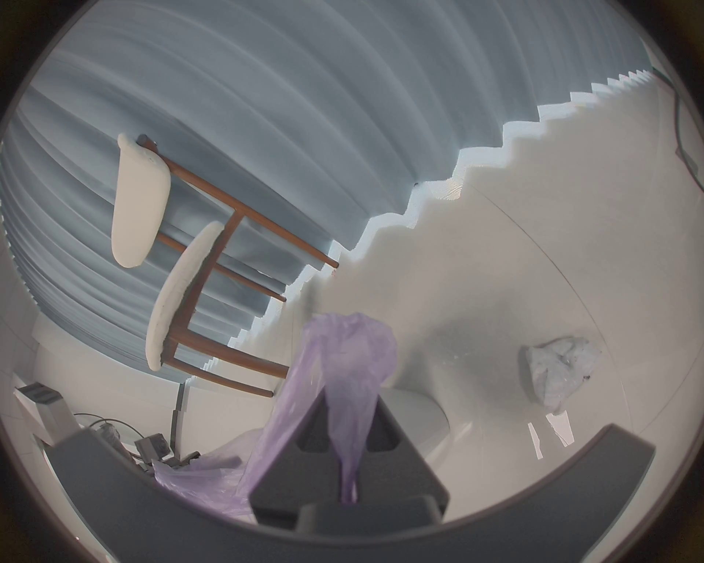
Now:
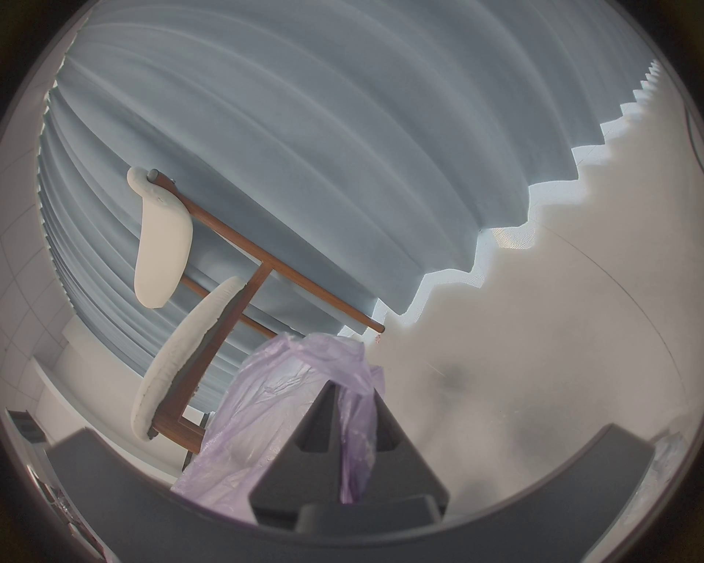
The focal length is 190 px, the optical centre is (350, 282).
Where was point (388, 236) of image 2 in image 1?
[340, 186]
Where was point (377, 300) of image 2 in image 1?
[333, 241]
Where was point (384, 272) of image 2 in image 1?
[336, 215]
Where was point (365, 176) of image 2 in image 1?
[321, 139]
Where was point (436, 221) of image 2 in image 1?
[376, 175]
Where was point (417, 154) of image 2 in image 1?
[364, 121]
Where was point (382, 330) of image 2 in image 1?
[336, 266]
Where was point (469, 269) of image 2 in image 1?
[403, 213]
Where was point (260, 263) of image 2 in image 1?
[233, 211]
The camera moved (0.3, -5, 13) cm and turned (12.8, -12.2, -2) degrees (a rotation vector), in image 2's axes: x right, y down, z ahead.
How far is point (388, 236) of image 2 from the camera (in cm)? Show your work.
In image 1: (340, 186)
Lens distortion: small
Corrected for the turn = (340, 186) rotated by (-12.8, 12.2, 2) degrees = (382, 234)
Disparity in x = 382 - 388 = -6 px, too small to triangulate
Depth ≈ 47.9 cm
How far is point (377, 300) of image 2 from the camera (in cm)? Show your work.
In image 1: (333, 241)
Lens distortion: small
Corrected for the turn = (333, 241) rotated by (-12.8, 12.2, 2) degrees = (374, 284)
Disparity in y = 284 - 300 = -16 px
Pixels from centre = 284 - 282 = 2 px
Depth = (focal length × move down - pixels from centre × move ahead) / disparity = (190 × (-5) - 2 × 13) / (-16) = (-950 - 26) / (-16) = -976 / (-16) = 61.0 cm
